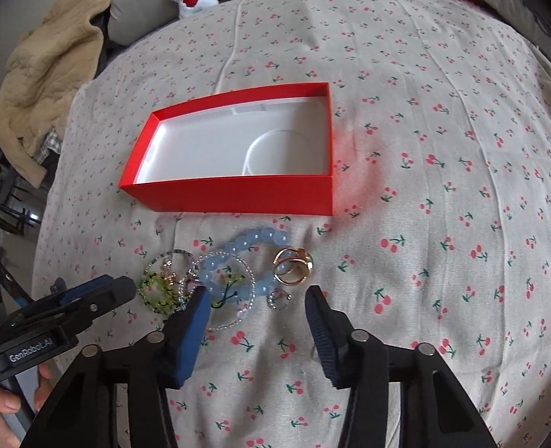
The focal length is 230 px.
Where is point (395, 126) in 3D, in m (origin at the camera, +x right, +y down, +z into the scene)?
(0.116, -0.093, 0.189)

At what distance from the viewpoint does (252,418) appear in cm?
12.6

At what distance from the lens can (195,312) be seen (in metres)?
0.089

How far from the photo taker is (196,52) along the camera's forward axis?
12.48 inches

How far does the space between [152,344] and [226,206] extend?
0.137 m

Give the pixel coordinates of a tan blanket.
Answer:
(41,77)

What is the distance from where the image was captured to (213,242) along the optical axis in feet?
0.651

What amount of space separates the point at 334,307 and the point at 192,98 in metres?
0.298

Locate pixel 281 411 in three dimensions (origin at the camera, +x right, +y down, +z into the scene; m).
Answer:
(0.006, 0.130, 0.125)

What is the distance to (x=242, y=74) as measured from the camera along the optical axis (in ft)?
0.853

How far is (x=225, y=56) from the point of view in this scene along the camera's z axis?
0.299 metres

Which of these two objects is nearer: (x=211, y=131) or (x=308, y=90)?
(x=308, y=90)

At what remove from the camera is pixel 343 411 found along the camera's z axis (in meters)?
0.117

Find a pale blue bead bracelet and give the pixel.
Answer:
(262, 241)

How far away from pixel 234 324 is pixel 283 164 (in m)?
0.127

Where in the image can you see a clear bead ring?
(243, 298)

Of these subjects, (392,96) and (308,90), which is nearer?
(308,90)

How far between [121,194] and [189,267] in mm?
148

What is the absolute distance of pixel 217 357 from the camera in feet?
0.512
